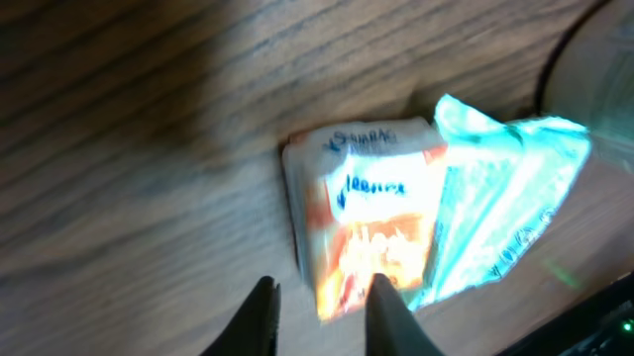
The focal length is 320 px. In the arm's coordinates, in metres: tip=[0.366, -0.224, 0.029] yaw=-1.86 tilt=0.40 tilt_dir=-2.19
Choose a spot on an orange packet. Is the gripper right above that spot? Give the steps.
Orange packet: at (367, 222)
Where the gripper would land: (278, 213)
Offset right in the picture: about 0.024 m
Offset up in the picture: about 0.010 m (as if seen from straight overhead; perspective puts the point's pixel below the landing spot)
Picture right, in the arm's axes = (cos(yaw), sin(yaw)) = (cos(-1.86), sin(-1.86)) = (-0.285, -0.958)
Picture up, in the arm's axes = (-sin(yaw), cos(yaw)) = (0.958, -0.285)
Move = offset right * picture right + offset up * picture up = 0.024 * (-0.285, -0.958) + 0.010 * (0.958, -0.285) = (0.003, -0.026) m
Target = tip + move = (0.366, -0.224) + (0.003, -0.026) = (0.369, -0.250) m
Length of the move = sqrt(0.003^2 + (-0.026)^2) = 0.026 m
Lined up (within 0.02 m)? 0.026 >= 0.02, so no
